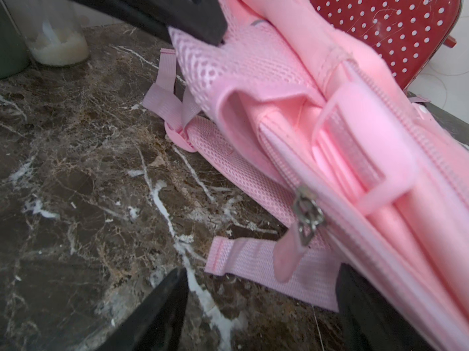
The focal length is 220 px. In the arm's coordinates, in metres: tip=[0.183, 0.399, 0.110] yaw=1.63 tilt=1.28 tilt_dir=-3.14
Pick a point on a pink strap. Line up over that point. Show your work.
Pink strap: at (241, 257)
Spot straight below the gripper: (237, 329)
Gap right in the picture ≈ -0.003 m
Gap up in the picture ≈ 0.042 m
Picture right, in the arm's axes = (cos(yaw), sin(yaw)) = (cos(1.63), sin(1.63)) = (-0.059, 0.998)
Picture up, in the arm's axes = (-sin(yaw), cos(yaw)) = (-0.998, -0.059)
Move = gap right × picture right + gap up × picture up = -0.003 × (-0.059, 0.998) + 0.042 × (-0.998, -0.059) = (-0.042, -0.005) m
New position = tip + move = (0.183, 0.399) + (-0.042, -0.005) = (0.141, 0.394) m
Distance to move = √((-0.042)² + (-0.005)²) = 0.042 m
Lined up already (within 0.02 m)? 0.042 ≥ 0.02, so no
